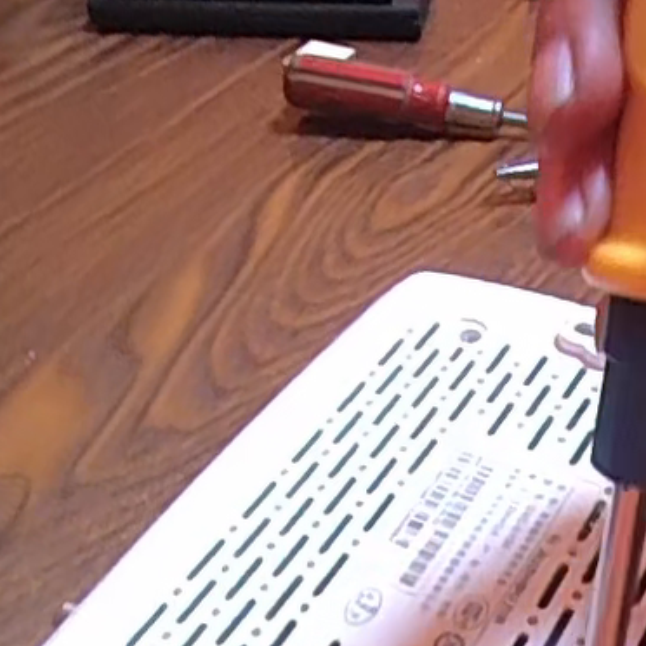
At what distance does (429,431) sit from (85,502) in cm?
9.6

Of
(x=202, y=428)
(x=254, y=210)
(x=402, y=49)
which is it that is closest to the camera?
(x=202, y=428)

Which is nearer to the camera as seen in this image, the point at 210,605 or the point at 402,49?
the point at 210,605

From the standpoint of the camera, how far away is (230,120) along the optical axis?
1.347 feet

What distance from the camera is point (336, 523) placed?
0.22 metres

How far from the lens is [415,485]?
0.727 feet

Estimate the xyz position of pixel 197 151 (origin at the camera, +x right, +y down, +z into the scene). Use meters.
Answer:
(-0.047, -0.064, 0.396)

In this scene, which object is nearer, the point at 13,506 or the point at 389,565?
the point at 389,565

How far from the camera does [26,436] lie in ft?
0.95

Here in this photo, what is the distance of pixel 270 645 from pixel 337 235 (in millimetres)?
183

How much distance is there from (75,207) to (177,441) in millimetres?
128

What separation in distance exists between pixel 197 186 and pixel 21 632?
18.5cm

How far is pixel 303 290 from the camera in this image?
33.3cm

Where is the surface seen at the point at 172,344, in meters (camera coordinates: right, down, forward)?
(-0.045, 0.007, 0.314)

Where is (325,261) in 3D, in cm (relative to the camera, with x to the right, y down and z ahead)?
(0.1, -2.0, 34.3)

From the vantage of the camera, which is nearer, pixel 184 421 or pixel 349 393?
pixel 349 393

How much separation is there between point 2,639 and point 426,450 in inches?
4.16

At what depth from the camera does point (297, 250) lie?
0.35 m

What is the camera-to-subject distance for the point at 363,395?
245 mm

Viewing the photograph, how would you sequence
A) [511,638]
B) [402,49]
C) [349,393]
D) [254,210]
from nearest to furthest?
[511,638] → [349,393] → [254,210] → [402,49]

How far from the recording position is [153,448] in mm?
282

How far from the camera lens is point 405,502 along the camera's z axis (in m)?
0.22

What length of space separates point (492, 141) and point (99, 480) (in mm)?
204
